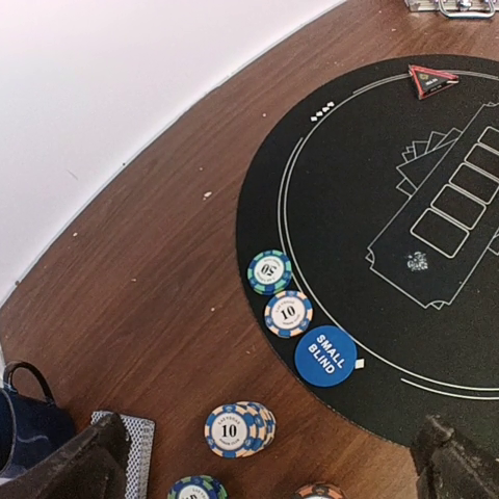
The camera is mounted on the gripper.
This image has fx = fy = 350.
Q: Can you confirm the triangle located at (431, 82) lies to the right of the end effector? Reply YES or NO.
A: YES
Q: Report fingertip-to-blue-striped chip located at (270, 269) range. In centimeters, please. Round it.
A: roughly 22 cm
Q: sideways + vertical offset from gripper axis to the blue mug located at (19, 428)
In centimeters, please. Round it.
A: left 22 cm, down 14 cm
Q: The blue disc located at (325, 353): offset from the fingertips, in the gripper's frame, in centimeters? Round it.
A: right 4 cm, down 9 cm, forward 15 cm
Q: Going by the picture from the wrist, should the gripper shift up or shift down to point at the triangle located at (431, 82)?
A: up
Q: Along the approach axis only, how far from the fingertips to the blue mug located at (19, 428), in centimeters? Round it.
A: roughly 8 cm
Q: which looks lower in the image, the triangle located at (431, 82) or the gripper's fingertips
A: the gripper's fingertips
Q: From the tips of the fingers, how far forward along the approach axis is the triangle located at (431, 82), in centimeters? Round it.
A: roughly 36 cm
